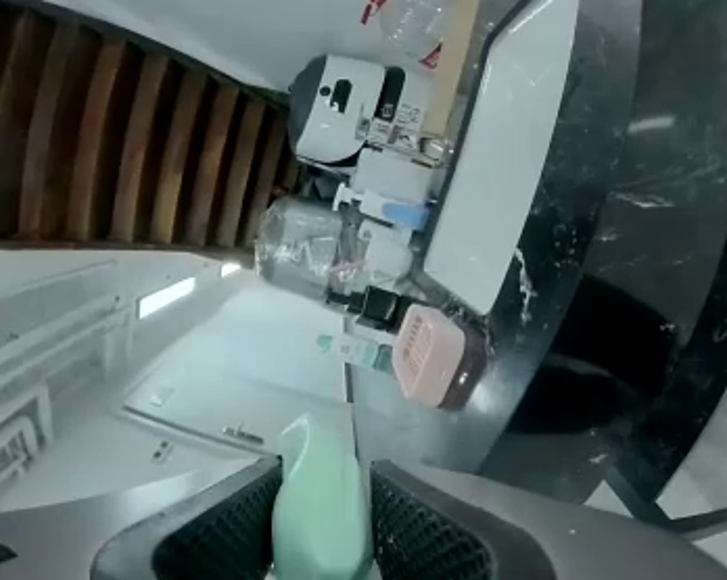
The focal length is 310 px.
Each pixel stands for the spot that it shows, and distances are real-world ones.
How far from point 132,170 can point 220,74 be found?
0.843 m

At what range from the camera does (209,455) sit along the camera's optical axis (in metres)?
1.848

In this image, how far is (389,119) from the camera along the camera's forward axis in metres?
1.364

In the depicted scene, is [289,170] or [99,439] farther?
[289,170]

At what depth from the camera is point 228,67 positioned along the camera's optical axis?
5.584 feet

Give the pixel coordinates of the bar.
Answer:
(324,545)

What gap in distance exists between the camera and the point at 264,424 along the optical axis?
7.584 ft

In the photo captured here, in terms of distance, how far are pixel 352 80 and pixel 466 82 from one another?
1.027m

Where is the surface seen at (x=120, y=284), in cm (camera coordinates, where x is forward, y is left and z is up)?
(215.4, 198.5, 6.0)

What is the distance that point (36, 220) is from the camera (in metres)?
1.086

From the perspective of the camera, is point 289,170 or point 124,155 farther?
point 289,170

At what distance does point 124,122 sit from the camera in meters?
1.387

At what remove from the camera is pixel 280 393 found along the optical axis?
2.724 m

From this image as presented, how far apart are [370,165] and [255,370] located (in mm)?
2392

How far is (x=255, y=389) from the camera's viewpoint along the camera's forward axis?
2650mm

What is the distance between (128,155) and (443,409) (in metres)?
2.035

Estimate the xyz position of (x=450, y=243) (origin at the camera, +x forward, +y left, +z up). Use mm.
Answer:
(463, -128, 69)

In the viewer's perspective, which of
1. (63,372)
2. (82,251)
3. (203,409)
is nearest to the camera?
(82,251)
